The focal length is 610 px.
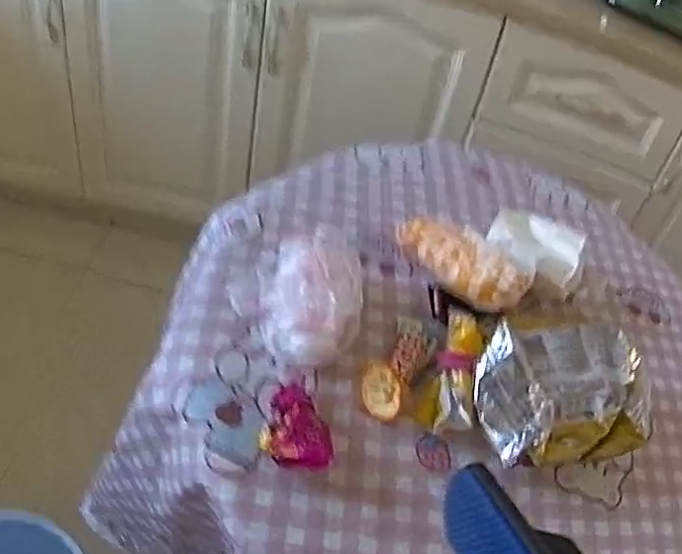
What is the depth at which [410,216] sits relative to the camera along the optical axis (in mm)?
595

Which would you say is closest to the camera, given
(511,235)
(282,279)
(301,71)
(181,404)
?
(181,404)

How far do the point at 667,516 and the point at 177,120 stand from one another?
43.30 inches

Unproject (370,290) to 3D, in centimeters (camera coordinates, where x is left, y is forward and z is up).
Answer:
(-2.6, 52.1, -1.1)

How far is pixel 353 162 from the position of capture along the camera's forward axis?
2.085 ft

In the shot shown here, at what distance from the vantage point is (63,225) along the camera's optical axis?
4.670 ft

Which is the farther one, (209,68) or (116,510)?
(209,68)

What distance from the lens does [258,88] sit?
3.643ft

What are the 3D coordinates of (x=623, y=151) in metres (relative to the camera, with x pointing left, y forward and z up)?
(-0.551, 1.068, 0.239)

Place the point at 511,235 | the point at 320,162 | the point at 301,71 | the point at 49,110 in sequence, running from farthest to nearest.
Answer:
the point at 49,110 → the point at 301,71 → the point at 320,162 → the point at 511,235

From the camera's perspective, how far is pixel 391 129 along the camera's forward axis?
1133 millimetres

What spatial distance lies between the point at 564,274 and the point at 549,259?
19 mm

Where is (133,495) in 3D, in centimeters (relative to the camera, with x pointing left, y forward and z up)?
(18.7, 51.5, -20.4)

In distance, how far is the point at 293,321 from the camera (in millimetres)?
443

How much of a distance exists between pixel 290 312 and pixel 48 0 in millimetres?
944

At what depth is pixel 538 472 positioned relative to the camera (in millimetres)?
433

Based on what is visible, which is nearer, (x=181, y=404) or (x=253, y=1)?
(x=181, y=404)

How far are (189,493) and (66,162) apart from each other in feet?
3.688

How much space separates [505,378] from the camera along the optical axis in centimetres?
43.2

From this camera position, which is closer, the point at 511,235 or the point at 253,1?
the point at 511,235

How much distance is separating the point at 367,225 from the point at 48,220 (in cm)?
114.8

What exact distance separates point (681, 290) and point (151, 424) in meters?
0.575

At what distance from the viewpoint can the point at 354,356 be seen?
1.546ft
